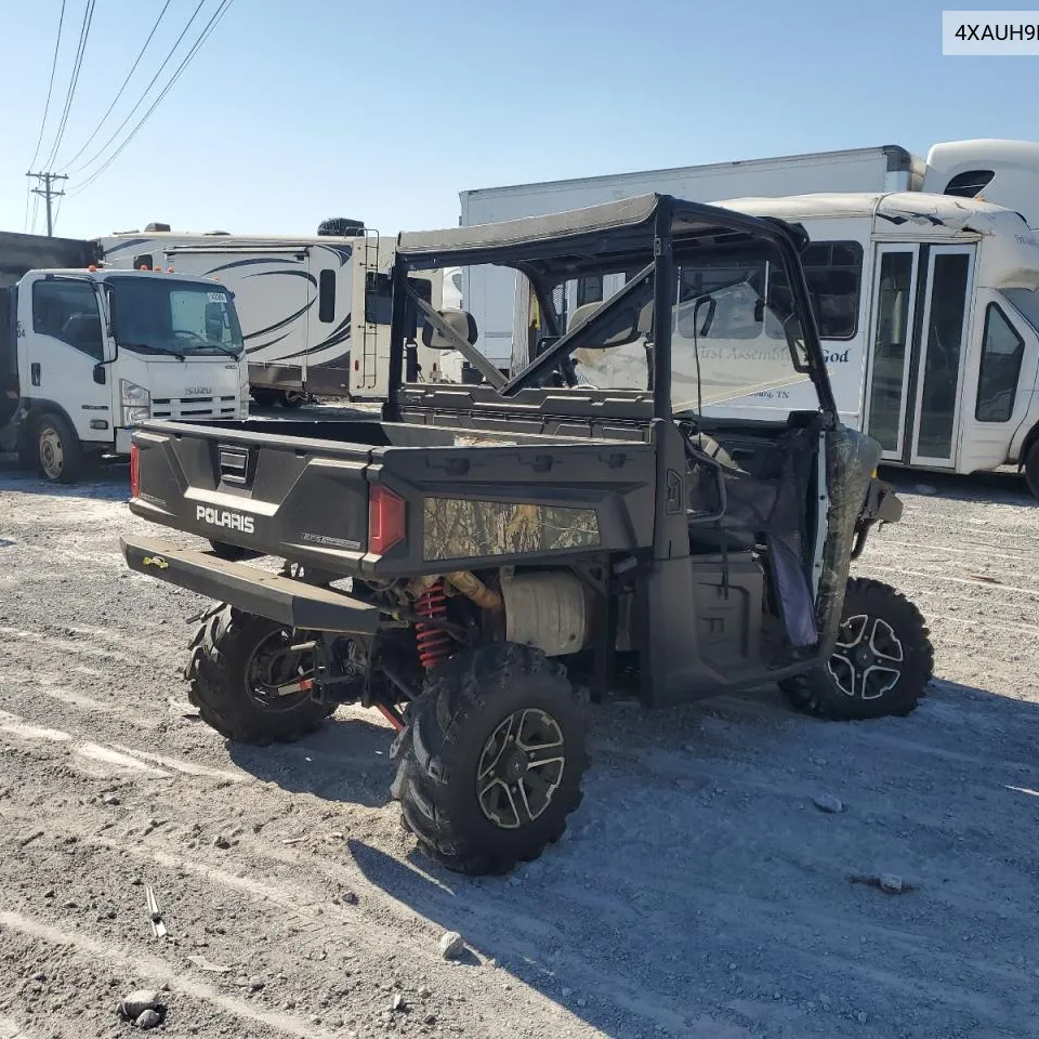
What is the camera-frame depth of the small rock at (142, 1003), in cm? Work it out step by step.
Edges: (118, 1011), (158, 997)
True span across the view ~ 11.1 cm
Span in the image = sqrt((158 - 118)**2 + (1011 - 997)**2) = 42 px
Focal length ~ 1050 px
Depth = focal length * true span / span in the image = 1050 * 11.1 / 42 = 277.5 cm
